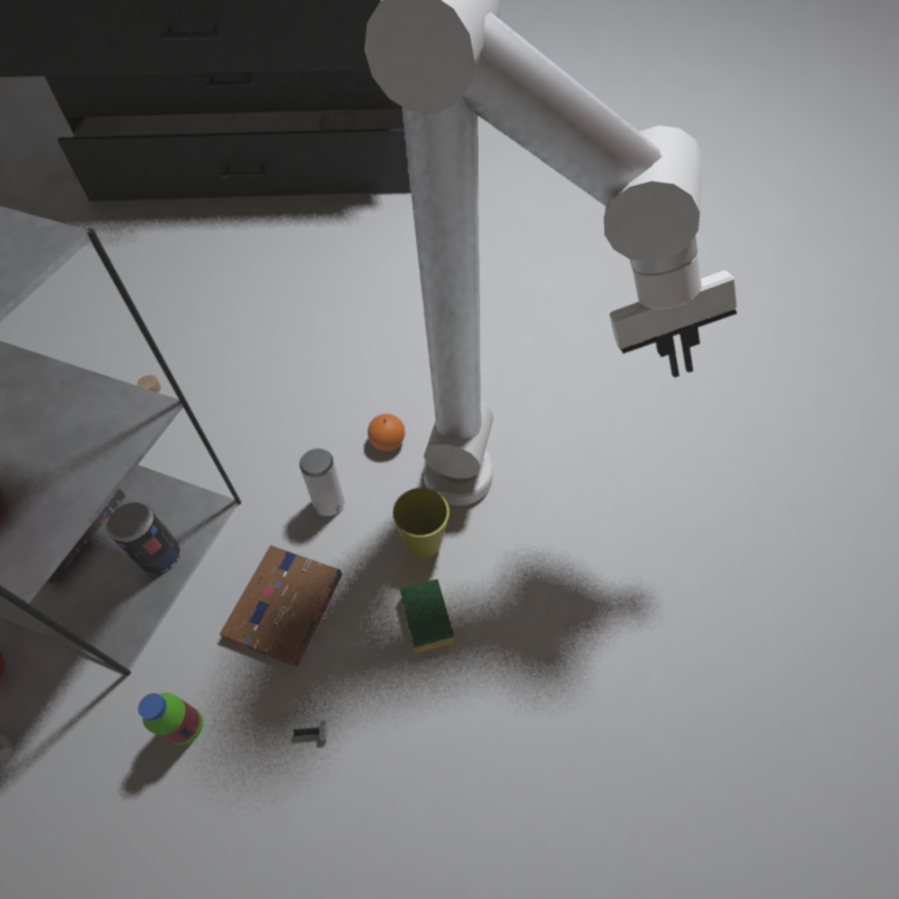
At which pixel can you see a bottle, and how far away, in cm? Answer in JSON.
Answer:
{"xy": [171, 717], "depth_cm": 79.3}

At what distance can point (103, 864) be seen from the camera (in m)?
0.787

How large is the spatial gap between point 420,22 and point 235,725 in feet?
2.825

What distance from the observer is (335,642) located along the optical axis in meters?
0.945

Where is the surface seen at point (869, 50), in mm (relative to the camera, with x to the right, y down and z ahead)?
(1355, -1286, 2029)

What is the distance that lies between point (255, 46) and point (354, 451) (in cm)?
80.9

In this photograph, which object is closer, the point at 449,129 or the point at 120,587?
the point at 449,129

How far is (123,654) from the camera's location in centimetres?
92.5

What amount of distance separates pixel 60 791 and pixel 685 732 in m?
0.846

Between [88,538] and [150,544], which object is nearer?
[150,544]

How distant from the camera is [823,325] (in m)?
1.325

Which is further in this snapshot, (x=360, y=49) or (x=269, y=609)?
(x=360, y=49)

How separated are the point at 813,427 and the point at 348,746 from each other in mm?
983

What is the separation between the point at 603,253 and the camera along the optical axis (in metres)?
1.454

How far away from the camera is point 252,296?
1.370 meters

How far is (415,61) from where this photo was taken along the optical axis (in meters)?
0.510

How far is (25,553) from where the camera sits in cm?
72.3

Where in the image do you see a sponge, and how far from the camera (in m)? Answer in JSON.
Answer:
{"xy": [427, 616], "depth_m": 0.932}

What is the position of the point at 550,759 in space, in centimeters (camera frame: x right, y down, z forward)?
(13.8, 42.1, 85.6)
